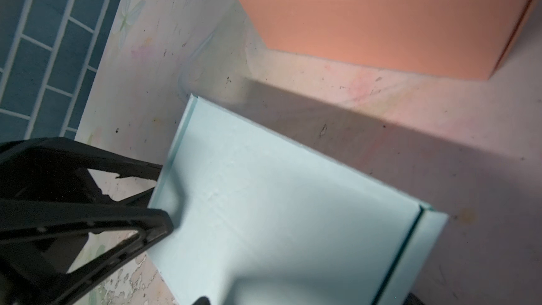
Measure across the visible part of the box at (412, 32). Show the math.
True size ≈ 14.5 cm
Endpoints: (259, 32), (518, 32)
Apparent size = 518 - 259 = 259 px
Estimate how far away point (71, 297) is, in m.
0.111
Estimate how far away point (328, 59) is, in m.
0.142
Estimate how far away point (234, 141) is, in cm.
11.4
